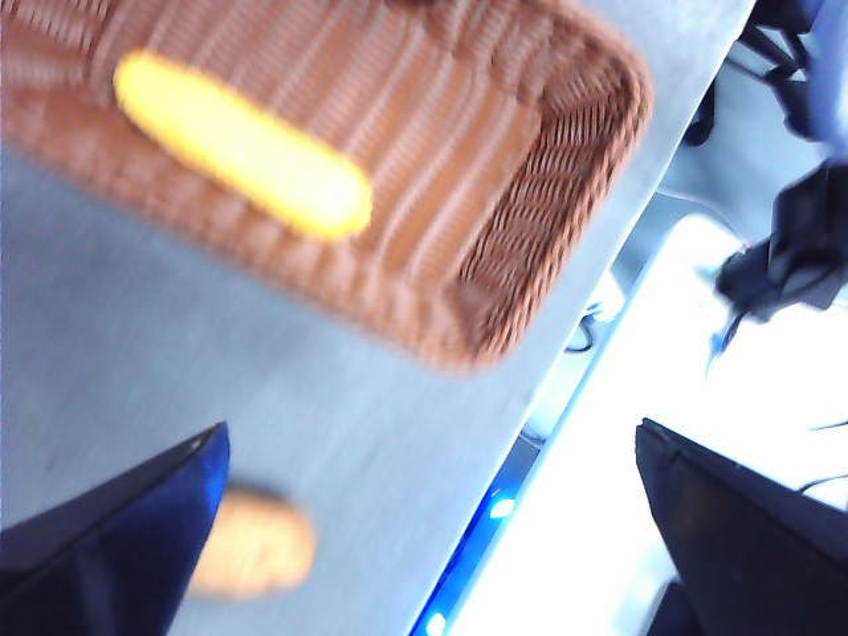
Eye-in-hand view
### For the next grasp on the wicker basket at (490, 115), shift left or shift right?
With the gripper as reference, the wicker basket at (490, 115) sits to the right.

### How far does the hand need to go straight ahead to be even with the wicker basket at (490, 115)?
Measured along the approach axis, the fingertips are short of the wicker basket at (490, 115) by 33.6 cm.

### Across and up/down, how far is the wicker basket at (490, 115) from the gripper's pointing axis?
In the gripper's frame, pointing the fingers straight at the wicker basket at (490, 115) calls for a shift of 4.0 cm right and 5.7 cm up.

